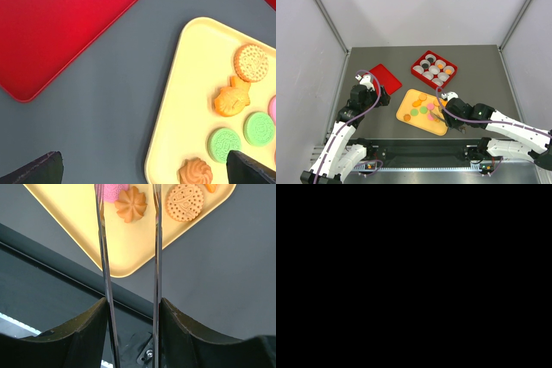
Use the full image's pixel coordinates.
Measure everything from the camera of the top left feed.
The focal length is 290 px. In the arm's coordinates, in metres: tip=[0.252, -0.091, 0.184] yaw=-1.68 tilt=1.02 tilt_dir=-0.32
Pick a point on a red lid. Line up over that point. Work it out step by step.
Red lid: at (21, 10)
Spot straight below the gripper: (96, 156)
Offset right in the image ≈ -0.082 m
Offset up in the image ≈ 0.151 m
Image right, in the arm's axes = (cos(yaw), sin(yaw)) = (cos(-1.68), sin(-1.68)) = (-0.109, -0.994)
Image up, in the arm's axes = (-sin(yaw), cos(yaw)) = (0.994, -0.109)
Move = offset right × image right + offset up × image up = -0.082 × (-0.109, -0.994) + 0.151 × (0.994, -0.109) = (0.159, 0.065) m
Target = tip + move = (0.252, -0.091) + (0.159, 0.065) = (0.411, -0.026) m
Length of the move = √(0.159² + 0.065²) = 0.172 m
Already lined up (within 0.02 m)? 0.172 ≥ 0.02, so no
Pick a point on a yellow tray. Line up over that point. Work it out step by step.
Yellow tray: at (189, 92)
Spot straight below the gripper: (96, 156)
Offset right in the image ≈ 0.110 m
Offset up in the image ≈ 0.075 m
Image right, in the arm's axes = (cos(yaw), sin(yaw)) = (cos(-1.68), sin(-1.68)) = (-0.109, -0.994)
Image up, in the arm's axes = (-sin(yaw), cos(yaw)) = (0.994, -0.109)
Move = offset right × image right + offset up × image up = 0.110 × (-0.109, -0.994) + 0.075 × (0.994, -0.109) = (0.063, -0.118) m
Target = tip + move = (0.252, -0.091) + (0.063, -0.118) = (0.315, -0.209) m
Length of the move = √(0.063² + (-0.118)²) = 0.134 m
Already lined up (within 0.02 m)? 0.134 ≥ 0.02, so no
